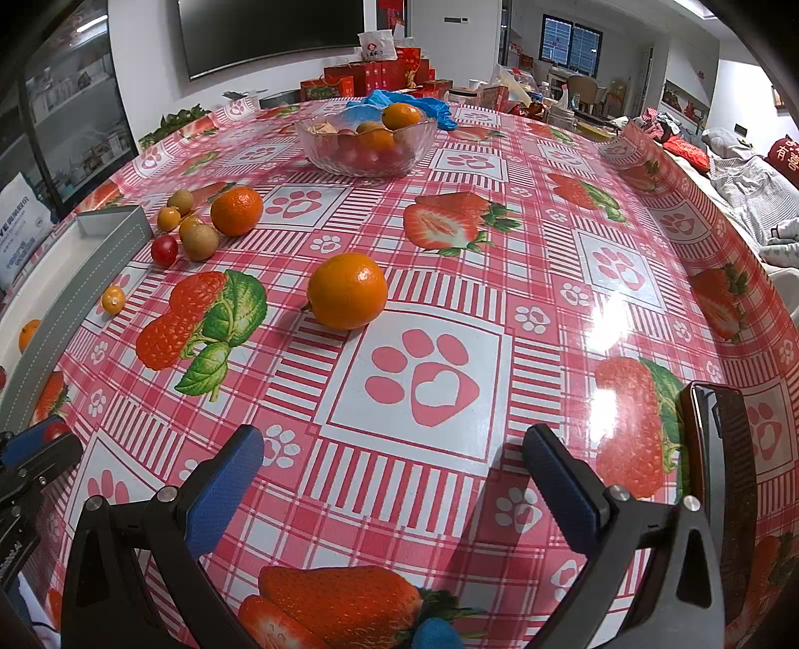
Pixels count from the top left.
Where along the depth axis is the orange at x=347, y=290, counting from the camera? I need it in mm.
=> around 125 mm
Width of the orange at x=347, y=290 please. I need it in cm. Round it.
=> around 4 cm
